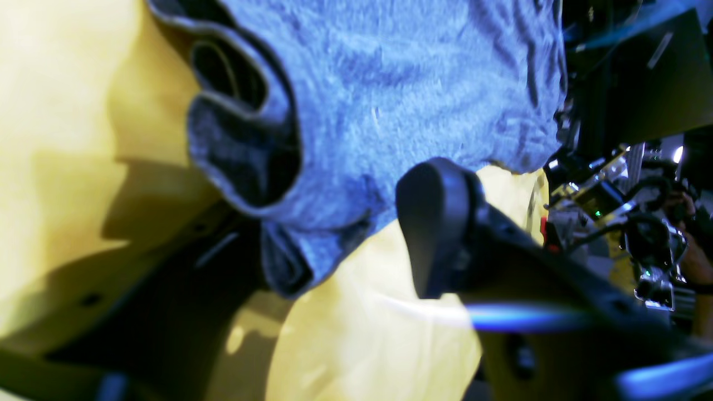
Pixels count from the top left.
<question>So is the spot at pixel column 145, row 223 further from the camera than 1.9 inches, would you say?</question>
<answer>yes</answer>
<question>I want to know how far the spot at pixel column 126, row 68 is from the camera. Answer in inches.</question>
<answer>3.3 inches</answer>
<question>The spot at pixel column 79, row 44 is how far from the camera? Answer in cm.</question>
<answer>7.6 centimeters</answer>
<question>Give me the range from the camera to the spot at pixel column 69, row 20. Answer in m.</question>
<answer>0.074 meters</answer>
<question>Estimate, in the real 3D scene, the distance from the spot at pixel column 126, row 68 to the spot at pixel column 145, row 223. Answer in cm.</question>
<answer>4.4 centimeters</answer>
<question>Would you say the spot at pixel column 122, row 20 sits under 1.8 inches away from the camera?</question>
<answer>no</answer>
